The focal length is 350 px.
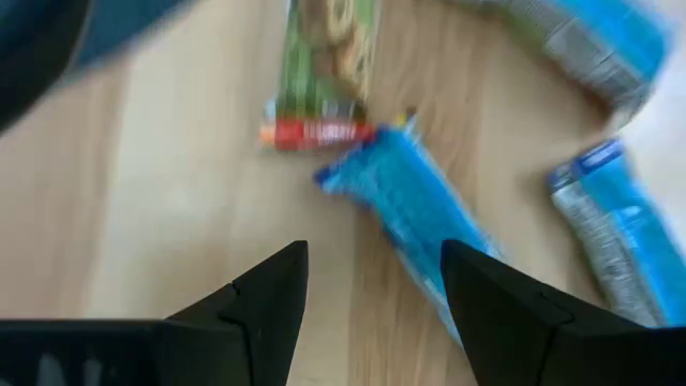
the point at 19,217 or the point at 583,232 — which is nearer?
the point at 19,217

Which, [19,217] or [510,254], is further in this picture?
[510,254]

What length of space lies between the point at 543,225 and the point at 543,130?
4.0cm

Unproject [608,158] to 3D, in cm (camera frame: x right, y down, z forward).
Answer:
(10.6, -1.5, 13.8)

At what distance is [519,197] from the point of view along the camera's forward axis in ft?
0.46

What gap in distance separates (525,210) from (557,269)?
2.8 centimetres

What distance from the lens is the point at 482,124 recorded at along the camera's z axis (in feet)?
0.46

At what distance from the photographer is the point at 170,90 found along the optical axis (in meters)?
0.12

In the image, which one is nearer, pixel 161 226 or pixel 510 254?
pixel 161 226

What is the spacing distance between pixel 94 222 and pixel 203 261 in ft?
0.12

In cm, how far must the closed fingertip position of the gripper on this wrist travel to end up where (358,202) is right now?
2.7

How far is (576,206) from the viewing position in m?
0.13

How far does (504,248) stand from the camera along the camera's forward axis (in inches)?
5.44

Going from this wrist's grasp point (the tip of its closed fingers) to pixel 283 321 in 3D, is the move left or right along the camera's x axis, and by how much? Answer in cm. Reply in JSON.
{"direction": "left", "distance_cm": 2.4}

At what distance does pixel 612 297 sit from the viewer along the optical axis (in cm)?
13.4

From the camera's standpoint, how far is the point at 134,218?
0.384ft

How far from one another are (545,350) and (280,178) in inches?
3.70

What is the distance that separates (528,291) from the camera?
2.76 inches

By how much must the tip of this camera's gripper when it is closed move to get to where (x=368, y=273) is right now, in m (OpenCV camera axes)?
(-0.002, 0.010, 0.019)

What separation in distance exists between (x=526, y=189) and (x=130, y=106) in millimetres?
153

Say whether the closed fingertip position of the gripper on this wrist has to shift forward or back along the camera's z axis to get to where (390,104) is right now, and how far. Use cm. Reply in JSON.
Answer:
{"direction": "forward", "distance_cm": 2.4}

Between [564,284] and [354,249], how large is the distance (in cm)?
8.9

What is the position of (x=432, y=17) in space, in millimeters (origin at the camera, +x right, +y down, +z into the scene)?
(35, -72, 139)

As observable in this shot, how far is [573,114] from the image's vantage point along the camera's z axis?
147 mm

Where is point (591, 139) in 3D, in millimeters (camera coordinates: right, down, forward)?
(105, -24, 147)
